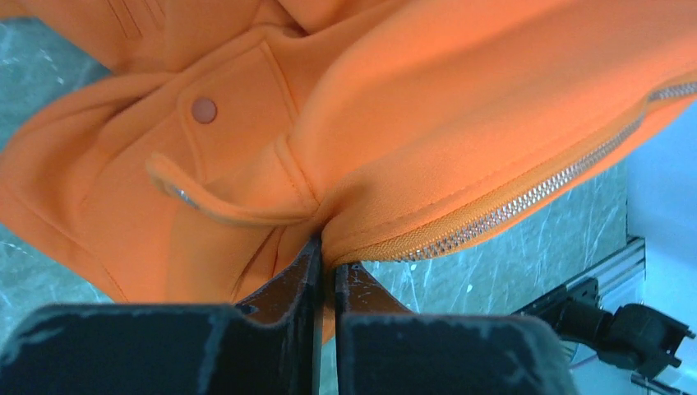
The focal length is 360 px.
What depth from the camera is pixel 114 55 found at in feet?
0.807

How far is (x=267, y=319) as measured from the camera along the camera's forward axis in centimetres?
6.7

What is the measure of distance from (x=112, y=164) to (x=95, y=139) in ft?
0.066

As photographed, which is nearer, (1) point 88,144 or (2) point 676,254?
(1) point 88,144

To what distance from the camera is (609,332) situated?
19.52 inches

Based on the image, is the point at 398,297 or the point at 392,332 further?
the point at 398,297

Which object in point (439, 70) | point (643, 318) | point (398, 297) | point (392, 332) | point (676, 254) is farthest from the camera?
point (676, 254)

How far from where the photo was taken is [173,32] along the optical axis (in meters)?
0.242

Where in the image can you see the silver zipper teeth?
[526,198]

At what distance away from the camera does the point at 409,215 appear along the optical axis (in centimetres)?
12.1

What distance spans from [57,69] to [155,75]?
0.070 metres

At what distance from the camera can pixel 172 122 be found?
0.248m

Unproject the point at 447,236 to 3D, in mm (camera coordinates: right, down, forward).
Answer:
(35, 13, 123)

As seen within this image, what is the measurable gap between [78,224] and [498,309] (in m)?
0.505

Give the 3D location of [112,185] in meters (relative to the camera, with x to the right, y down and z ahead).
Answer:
(-0.166, -0.010, 0.249)

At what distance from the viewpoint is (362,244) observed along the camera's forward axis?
0.400 feet

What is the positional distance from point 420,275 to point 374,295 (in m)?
0.361

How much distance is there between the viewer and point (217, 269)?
20.0cm
